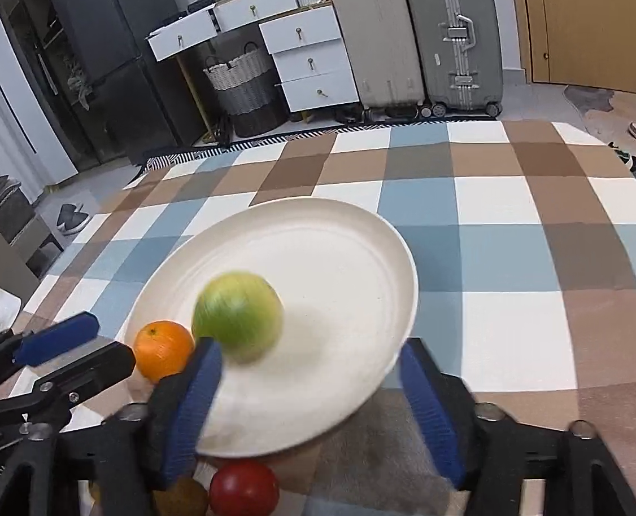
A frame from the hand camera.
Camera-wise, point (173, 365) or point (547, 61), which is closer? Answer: point (173, 365)
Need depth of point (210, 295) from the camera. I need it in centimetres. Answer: 22 centimeters
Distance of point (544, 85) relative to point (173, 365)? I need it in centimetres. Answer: 303 centimeters
